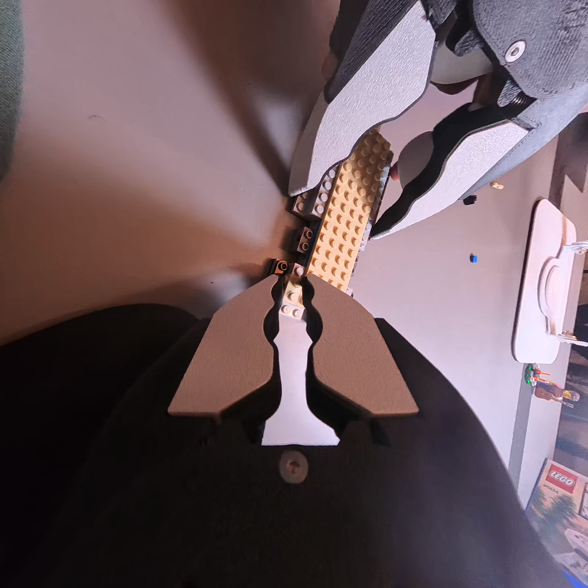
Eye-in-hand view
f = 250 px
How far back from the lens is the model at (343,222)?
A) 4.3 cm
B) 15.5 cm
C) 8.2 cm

B) 15.5 cm

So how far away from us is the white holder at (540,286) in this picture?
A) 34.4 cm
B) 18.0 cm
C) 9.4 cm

A) 34.4 cm

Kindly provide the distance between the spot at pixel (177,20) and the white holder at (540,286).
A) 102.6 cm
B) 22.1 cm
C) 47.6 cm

C) 47.6 cm

